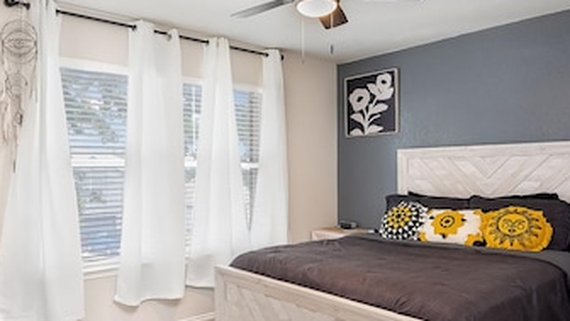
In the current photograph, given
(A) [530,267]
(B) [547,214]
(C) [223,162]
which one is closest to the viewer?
(A) [530,267]

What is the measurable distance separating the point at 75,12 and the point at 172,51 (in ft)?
2.37

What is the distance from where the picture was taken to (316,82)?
15.4ft

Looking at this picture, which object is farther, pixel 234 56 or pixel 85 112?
pixel 234 56

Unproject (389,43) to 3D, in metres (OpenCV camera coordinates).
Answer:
(0.92, -1.04, 4.16)

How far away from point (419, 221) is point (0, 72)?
10.1 feet

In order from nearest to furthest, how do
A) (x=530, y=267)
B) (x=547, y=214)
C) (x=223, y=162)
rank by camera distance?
1. (x=530, y=267)
2. (x=547, y=214)
3. (x=223, y=162)

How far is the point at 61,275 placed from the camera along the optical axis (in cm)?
283

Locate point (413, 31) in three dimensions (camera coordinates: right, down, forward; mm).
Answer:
(1035, -1051, 3837)

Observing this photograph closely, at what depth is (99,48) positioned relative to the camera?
3.16 meters

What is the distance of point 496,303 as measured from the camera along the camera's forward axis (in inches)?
77.9

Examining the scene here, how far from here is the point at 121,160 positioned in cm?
326

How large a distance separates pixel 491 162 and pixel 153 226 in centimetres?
268

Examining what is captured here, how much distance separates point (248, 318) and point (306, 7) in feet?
5.66

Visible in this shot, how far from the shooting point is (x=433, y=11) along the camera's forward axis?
11.0 ft

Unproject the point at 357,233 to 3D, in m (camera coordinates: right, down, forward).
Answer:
(0.63, 0.65, 4.02)

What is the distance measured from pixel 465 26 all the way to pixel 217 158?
2237 millimetres

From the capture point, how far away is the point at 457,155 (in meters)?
3.88

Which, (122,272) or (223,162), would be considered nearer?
(122,272)

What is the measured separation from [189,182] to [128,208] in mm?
629

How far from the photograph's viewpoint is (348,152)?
477cm

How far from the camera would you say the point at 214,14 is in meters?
3.29

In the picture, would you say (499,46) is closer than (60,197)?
No
